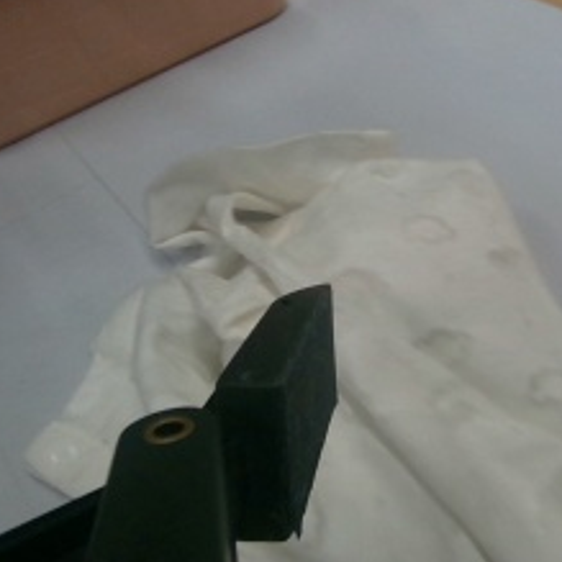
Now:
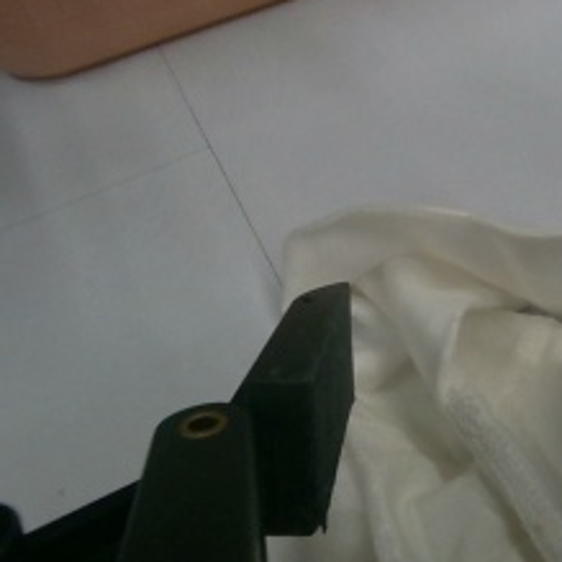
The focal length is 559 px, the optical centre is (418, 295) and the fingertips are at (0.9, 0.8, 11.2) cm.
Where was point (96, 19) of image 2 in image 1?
[4, 110]
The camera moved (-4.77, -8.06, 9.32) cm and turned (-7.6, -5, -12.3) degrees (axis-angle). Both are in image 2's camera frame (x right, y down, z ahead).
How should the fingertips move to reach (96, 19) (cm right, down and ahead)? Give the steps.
Match in image 1: (4, 110)
Lens distortion: small
Without the rotation = (4, 110) rotated by (7.6, 5, 12.3) degrees = (108, -44)
Disparity in y = -44 − 19 = -63 px
Pixels from centre = -44 − 295 = -339 px
Depth = (focal length × move down − pixels from centre × move ahead) ÷ disparity = (559 × (-8.06) − (-339) × 9.32) ÷ (-63) = (-4505.54 − (-3159.48)) ÷ (-63) = -1346.06 ÷ (-63) = 21.4 cm
Right of the camera ≈ -12.5 cm
Down from the camera ≈ -10.7 cm
Offset = (right, down, depth) − fingertips = (-12.5, -10.7, 21.4) − (0.9, 0.8, 11.2) = (-13.4, -11.5, 10.2) cm
Between the fingers? no
